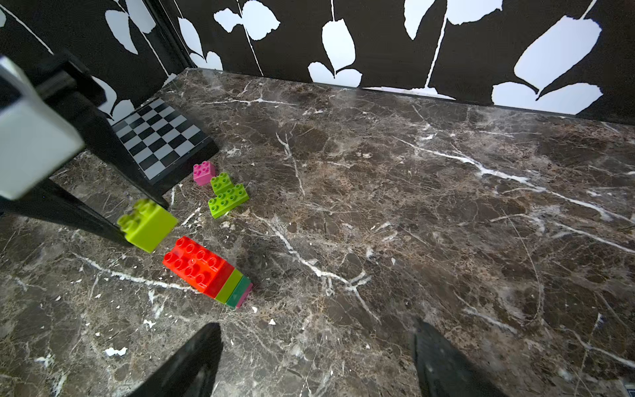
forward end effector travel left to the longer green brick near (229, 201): 26.6 cm
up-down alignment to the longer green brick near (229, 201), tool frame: Down 7.3 cm
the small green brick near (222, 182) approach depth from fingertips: 28.6 cm
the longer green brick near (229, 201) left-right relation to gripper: Left
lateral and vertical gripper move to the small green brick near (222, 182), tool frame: Left 15.9 cm, down 4.9 cm
